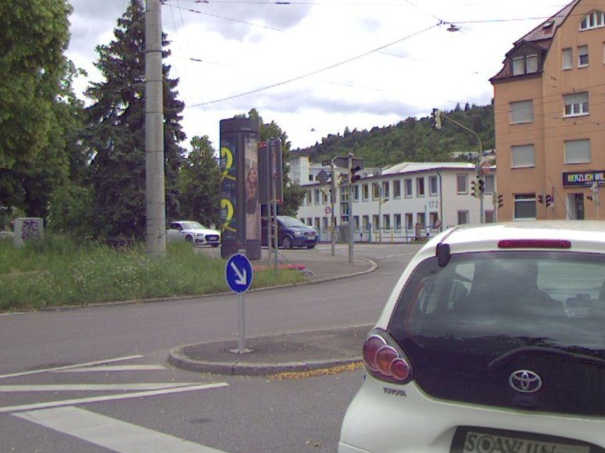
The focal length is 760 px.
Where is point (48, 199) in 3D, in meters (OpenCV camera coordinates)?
(-10.75, -1.09, 31.60)

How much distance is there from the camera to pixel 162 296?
15863 millimetres

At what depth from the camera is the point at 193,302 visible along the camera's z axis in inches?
551

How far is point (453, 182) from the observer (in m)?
72.4

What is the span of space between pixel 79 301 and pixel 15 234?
18.4 m

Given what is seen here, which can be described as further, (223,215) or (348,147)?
(223,215)

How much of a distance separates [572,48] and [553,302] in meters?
54.4

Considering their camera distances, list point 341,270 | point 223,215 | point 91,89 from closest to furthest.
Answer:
point 341,270
point 223,215
point 91,89

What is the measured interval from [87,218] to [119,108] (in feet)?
15.7

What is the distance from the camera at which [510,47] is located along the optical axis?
187ft

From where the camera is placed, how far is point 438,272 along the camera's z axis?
3.93 meters

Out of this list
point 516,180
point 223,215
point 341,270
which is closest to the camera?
point 341,270

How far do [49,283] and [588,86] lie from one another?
4625 centimetres

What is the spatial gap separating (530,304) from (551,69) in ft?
179

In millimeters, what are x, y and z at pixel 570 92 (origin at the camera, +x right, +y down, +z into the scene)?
(18819, -9151, 54141)

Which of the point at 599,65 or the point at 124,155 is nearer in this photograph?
the point at 124,155

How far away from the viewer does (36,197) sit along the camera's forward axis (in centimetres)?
3729

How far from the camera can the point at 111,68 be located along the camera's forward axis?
31262mm

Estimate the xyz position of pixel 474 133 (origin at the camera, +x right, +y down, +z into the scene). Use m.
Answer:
(8.39, -4.42, 37.58)

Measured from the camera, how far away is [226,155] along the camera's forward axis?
86.9 feet

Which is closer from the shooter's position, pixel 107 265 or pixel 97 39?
pixel 107 265

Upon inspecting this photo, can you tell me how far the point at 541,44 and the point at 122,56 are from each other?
117 feet

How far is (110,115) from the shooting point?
31383mm
